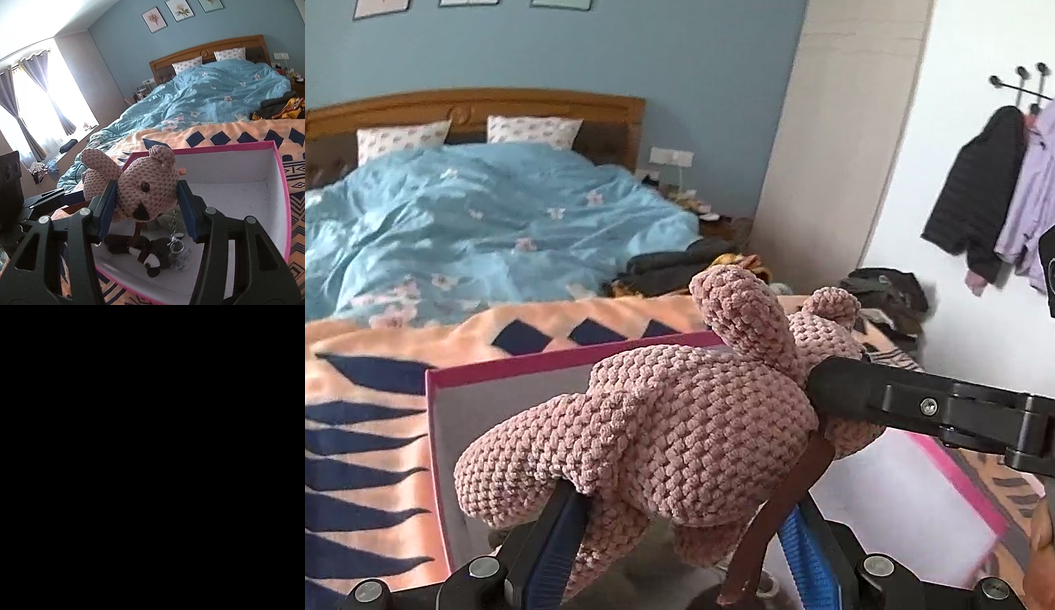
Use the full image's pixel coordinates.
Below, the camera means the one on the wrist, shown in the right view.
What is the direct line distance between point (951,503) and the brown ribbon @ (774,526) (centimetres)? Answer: 22.2 centimetres
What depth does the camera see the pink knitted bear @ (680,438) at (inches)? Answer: 3.8 inches
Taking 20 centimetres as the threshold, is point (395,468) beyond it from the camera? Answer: yes
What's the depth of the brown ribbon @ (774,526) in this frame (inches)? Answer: 3.7 inches
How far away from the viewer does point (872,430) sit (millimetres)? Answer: 126 millimetres
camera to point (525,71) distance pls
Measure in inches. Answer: 65.9 inches
